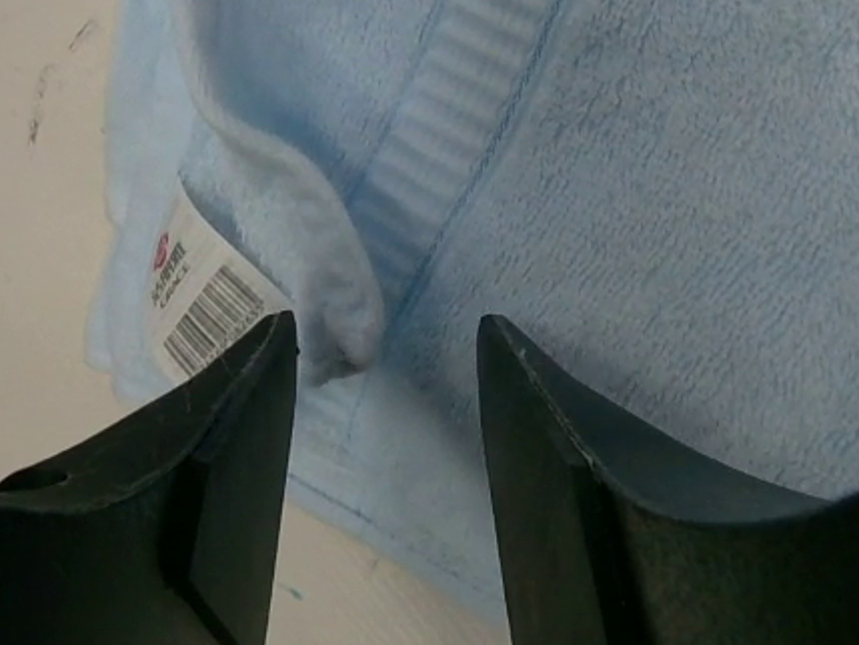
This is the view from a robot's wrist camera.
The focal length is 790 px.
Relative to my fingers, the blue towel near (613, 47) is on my right.
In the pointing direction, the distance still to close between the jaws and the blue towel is 4.1 cm.
